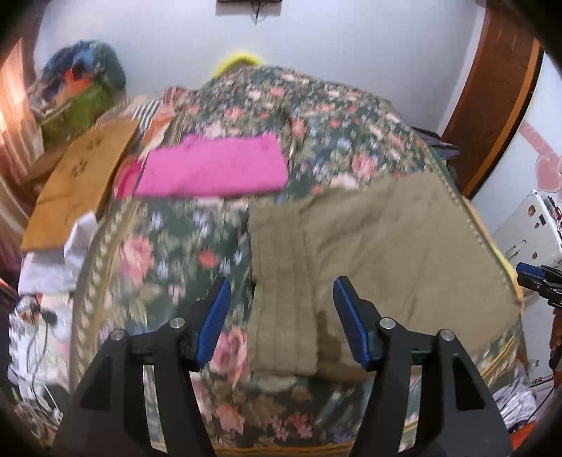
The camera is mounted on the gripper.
For the floral bedspread seen at 169,260 versus pixel 240,157, closer to the camera is the floral bedspread seen at 169,260.
The distance of the olive pants seen at 379,253 from the floral bedspread seen at 169,260 is about 22 cm.
The camera depth at pixel 281,259 is 19 cm.
The olive pants seen at 379,253 have a depth from the camera of 19 cm.
Depth comparison of pixel 326,211 and pixel 333,62: the farther is pixel 333,62.
